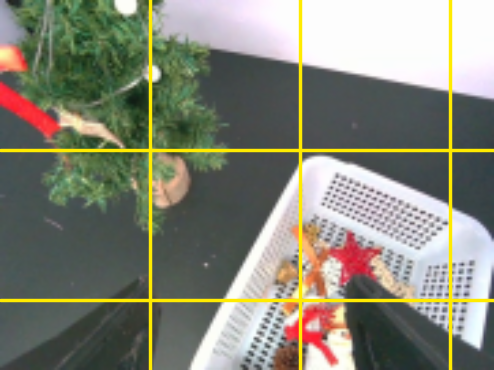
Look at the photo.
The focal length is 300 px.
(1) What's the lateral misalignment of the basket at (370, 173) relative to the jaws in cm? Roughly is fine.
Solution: Right: 17 cm.
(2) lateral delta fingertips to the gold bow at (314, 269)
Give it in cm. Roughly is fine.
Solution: Right: 9 cm.
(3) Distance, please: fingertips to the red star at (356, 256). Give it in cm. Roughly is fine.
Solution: 41 cm.
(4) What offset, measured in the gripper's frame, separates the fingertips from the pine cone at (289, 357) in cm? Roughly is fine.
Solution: Right: 5 cm / down: 28 cm / forward: 17 cm.
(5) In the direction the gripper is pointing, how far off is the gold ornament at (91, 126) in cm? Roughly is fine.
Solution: 18 cm.
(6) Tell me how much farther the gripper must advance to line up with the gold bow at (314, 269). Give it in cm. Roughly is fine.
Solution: 27 cm.
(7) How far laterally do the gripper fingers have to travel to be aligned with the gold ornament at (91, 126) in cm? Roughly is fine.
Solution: Left: 14 cm.
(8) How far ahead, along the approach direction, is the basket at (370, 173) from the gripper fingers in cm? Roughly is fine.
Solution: 32 cm.
